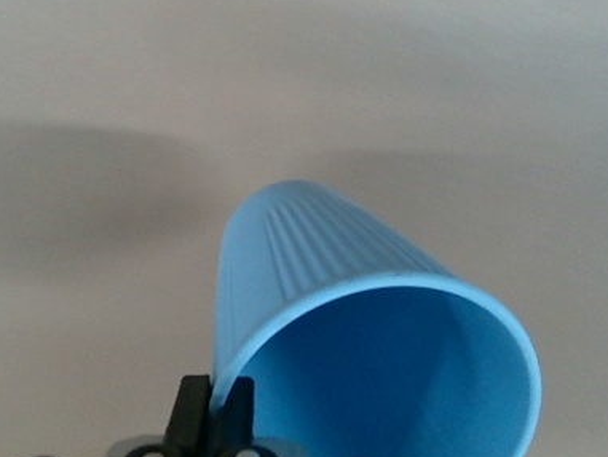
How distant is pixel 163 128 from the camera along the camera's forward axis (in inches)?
11.82

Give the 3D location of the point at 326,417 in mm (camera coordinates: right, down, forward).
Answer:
(7, 62, 206)

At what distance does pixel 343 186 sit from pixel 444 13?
0.331 ft

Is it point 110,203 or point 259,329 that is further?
point 110,203

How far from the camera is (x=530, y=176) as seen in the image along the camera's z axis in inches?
14.12

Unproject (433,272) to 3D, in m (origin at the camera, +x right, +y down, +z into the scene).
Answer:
(0.028, 0.010, 0.140)

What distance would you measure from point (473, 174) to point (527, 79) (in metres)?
0.058

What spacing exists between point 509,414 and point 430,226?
19.8 cm

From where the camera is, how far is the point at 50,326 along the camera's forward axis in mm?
323

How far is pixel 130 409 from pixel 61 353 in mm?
53

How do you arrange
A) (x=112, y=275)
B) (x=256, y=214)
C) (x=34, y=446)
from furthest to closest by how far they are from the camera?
1. (x=34, y=446)
2. (x=112, y=275)
3. (x=256, y=214)

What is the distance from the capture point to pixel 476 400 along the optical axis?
0.177 meters

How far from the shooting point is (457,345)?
7.50 inches

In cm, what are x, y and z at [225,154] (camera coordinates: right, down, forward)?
(-4.0, -3.8, 31.2)

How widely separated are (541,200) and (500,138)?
0.160 ft

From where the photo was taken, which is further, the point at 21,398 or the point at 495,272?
the point at 495,272

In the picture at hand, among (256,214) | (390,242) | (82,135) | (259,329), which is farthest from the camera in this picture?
(82,135)

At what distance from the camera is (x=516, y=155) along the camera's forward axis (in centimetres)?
35.2

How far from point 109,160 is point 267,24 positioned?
0.102m

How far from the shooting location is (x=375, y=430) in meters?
0.197

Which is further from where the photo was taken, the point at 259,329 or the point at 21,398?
the point at 21,398

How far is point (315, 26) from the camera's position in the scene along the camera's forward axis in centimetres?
30.0

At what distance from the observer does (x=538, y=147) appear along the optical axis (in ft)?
1.158
